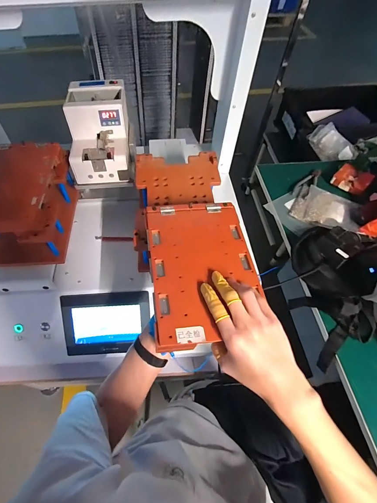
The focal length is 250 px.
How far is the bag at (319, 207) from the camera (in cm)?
65.5
